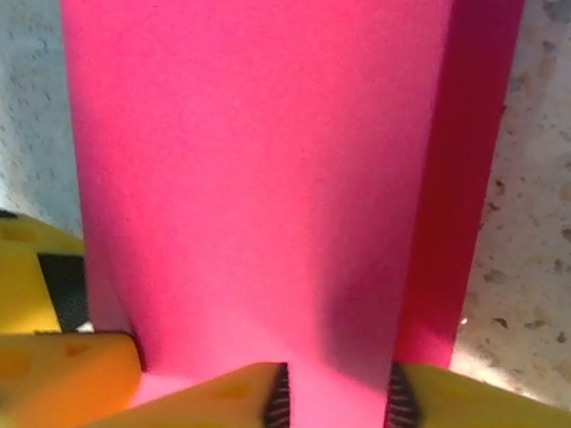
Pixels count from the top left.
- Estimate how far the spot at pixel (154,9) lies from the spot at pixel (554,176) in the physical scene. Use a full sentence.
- Between the spot at pixel (554,176) and the spot at pixel (154,9), the distance is 72 millimeters.
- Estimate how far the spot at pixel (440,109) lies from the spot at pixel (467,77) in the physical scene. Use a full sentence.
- Between the spot at pixel (467,77) and the spot at pixel (440,109), the distance is 6 millimeters.
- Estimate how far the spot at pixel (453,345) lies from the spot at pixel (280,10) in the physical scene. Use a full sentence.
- Between the spot at pixel (280,10) and the spot at pixel (453,345), the distance is 66 millimeters.
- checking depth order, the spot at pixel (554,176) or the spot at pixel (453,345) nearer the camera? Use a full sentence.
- For the spot at pixel (554,176) versus the spot at pixel (453,345), closer to the camera is the spot at pixel (554,176).
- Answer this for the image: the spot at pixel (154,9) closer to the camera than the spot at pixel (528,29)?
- no
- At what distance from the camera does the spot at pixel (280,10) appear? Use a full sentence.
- Along the camera's viewing axis, the spot at pixel (280,10) is 83 millimeters out.
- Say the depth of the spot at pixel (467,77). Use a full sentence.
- The picture puts the spot at pixel (467,77) at a depth of 75 millimeters.
